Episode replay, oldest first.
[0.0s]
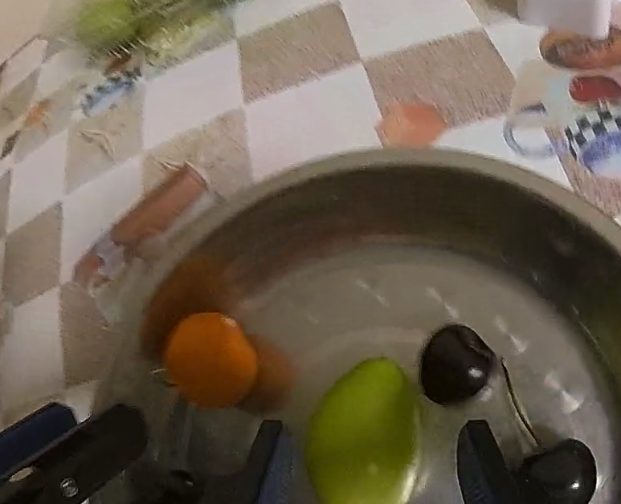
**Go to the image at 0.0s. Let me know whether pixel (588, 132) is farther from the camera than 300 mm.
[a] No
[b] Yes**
[a]

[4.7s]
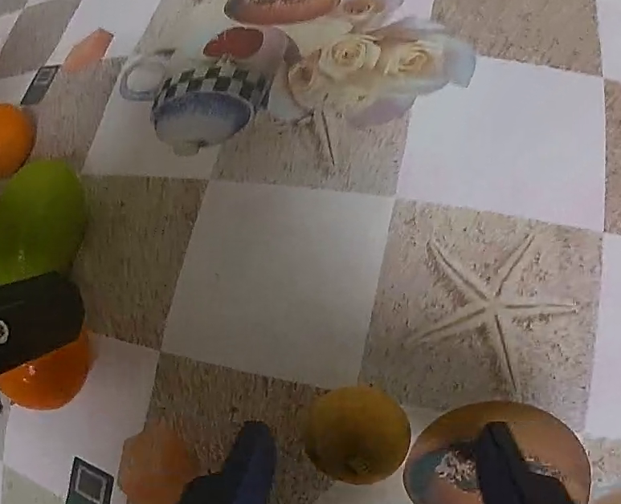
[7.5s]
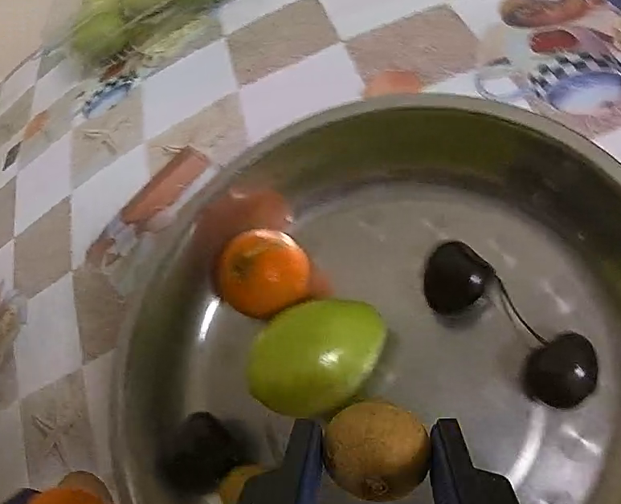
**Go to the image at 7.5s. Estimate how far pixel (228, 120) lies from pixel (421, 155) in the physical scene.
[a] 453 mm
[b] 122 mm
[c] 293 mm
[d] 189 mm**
[b]

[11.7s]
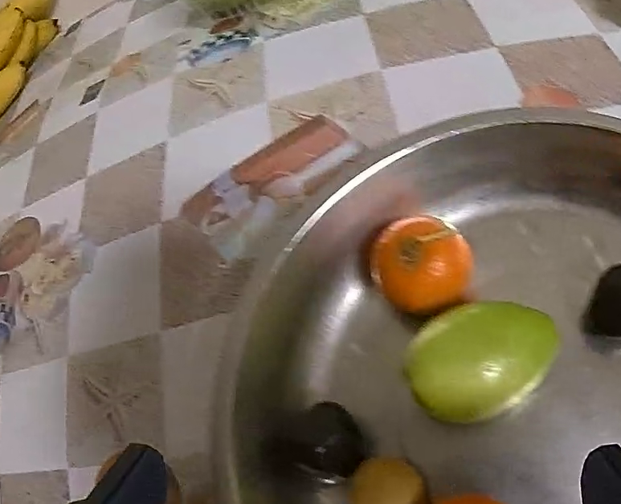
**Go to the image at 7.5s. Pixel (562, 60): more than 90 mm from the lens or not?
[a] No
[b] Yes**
[b]

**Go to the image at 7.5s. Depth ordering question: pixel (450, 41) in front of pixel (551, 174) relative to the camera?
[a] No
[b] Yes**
[a]

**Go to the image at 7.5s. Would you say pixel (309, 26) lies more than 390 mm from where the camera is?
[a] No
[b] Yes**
[a]

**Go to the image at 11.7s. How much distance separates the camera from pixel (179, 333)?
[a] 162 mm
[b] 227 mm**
[b]

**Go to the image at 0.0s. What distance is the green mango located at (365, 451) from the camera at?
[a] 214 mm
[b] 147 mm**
[b]

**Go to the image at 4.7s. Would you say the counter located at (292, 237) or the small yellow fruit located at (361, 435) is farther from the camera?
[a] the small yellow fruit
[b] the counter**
[b]

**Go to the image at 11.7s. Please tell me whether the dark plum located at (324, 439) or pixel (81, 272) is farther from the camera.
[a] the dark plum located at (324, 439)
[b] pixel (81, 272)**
[b]

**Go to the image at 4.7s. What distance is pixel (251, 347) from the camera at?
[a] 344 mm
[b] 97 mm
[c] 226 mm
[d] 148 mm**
[d]

